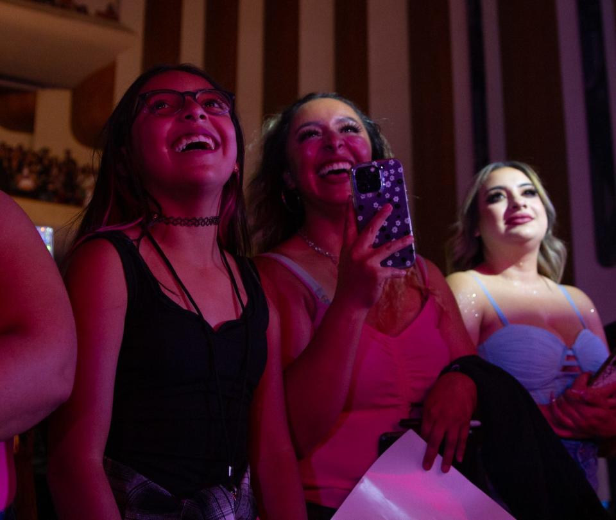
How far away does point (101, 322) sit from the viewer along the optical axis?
0.61m

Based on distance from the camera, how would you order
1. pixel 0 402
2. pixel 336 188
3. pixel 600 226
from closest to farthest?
pixel 0 402 → pixel 336 188 → pixel 600 226

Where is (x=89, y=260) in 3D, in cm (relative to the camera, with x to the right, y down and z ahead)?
(-22, 0, 65)

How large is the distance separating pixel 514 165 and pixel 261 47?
6.33ft

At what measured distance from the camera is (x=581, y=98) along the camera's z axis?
223 centimetres

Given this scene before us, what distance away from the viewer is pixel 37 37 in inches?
117

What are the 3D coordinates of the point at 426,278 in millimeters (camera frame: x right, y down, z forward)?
(193, 30, 1043)

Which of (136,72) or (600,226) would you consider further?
(136,72)

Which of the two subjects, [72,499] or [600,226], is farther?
[600,226]

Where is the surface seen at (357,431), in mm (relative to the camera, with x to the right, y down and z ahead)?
(68, 232, 871)

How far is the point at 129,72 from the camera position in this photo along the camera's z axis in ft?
10.7

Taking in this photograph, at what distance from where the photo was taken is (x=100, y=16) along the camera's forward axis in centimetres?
323

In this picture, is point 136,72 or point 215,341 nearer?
point 215,341

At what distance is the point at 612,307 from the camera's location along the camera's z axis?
2.05 meters

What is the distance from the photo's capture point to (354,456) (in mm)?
853

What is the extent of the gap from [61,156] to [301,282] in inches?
118

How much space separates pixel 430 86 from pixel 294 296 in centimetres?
202

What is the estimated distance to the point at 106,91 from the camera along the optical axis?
322 centimetres

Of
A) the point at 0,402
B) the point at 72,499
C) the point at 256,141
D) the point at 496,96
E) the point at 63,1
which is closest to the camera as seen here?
the point at 0,402

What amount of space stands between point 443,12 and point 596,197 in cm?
108

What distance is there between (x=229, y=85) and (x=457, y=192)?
4.16 feet

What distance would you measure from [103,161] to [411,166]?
6.92ft

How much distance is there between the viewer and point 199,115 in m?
0.75
